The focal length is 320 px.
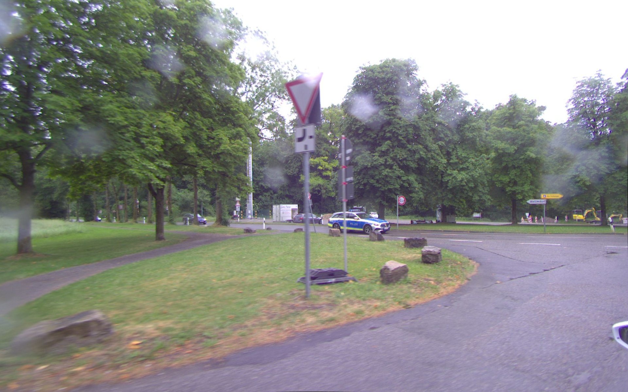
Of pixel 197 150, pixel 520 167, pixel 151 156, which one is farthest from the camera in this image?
pixel 520 167

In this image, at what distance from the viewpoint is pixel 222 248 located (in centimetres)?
1316

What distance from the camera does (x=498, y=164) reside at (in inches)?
1242

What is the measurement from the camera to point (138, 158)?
43.9ft

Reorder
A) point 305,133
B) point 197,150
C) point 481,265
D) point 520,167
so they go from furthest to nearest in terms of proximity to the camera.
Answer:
point 520,167 > point 197,150 > point 481,265 > point 305,133

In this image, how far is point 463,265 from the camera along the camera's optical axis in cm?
842

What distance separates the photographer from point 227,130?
19.8 meters

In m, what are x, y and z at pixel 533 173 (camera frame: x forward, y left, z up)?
(31.07, -20.94, 2.29)

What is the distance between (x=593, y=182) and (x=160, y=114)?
3523 cm

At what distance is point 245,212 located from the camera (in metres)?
65.3

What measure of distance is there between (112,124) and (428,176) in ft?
97.0

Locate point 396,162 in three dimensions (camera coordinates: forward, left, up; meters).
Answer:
(30.98, -7.71, 3.35)

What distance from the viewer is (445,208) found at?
37806 millimetres

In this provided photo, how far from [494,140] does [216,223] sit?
2795 centimetres

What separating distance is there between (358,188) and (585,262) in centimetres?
2226

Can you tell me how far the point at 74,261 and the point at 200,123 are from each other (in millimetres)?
9529

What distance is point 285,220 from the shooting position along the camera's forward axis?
1450 inches

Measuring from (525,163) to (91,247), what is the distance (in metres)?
39.1

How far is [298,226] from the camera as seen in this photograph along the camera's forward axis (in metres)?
23.6

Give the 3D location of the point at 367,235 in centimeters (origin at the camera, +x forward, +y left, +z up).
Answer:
(1711, -273, -190)

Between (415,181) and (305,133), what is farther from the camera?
(415,181)

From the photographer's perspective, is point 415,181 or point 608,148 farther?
point 608,148

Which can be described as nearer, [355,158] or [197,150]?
[197,150]
